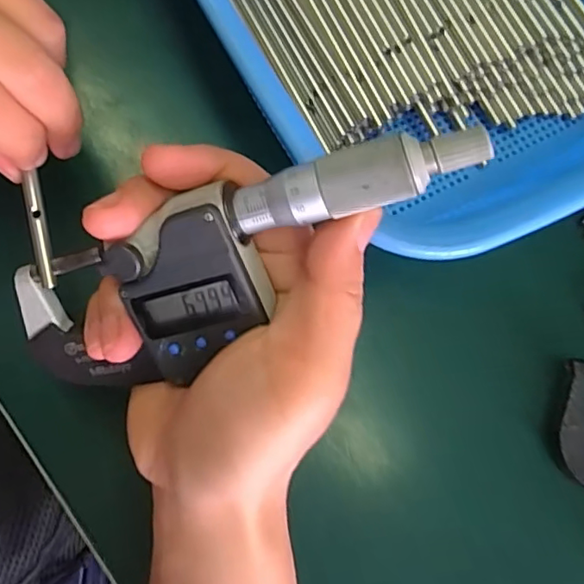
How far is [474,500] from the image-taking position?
0.29 m

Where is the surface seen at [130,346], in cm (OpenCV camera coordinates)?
(-5.1, 1.5, 17.6)

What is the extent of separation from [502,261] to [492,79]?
0.298ft

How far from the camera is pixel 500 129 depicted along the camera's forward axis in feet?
0.95

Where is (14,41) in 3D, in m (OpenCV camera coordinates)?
(-0.082, -0.074, 0.145)

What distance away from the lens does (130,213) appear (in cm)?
16.2

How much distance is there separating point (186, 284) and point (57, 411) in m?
0.13

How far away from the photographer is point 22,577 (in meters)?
0.34

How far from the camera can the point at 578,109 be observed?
292mm

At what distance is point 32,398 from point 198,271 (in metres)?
0.14

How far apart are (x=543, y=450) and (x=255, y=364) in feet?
0.59

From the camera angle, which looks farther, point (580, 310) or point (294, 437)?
point (580, 310)

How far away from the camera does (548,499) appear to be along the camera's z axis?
0.29 metres

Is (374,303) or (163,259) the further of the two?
(374,303)

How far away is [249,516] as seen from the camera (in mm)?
173

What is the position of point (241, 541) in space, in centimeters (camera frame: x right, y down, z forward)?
(-1.6, 6.8, 17.8)

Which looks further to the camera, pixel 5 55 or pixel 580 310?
pixel 580 310

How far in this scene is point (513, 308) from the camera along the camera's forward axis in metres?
0.29

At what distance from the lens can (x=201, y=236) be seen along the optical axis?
0.514 feet

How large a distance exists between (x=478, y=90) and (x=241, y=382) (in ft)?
0.67

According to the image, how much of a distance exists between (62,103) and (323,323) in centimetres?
10.5
